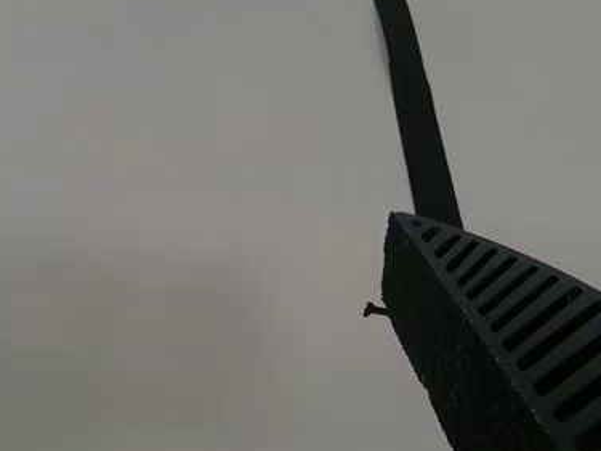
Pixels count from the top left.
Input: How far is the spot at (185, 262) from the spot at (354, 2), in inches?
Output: 10.4 inches
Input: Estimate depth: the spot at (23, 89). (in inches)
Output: 15.6 inches
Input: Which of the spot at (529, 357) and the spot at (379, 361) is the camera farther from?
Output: the spot at (379, 361)
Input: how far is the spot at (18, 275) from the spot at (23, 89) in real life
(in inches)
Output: 5.9 inches
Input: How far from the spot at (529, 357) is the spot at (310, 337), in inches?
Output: 8.8 inches
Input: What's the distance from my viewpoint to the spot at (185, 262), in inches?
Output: 12.7 inches
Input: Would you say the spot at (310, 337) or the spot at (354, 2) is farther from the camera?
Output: the spot at (354, 2)
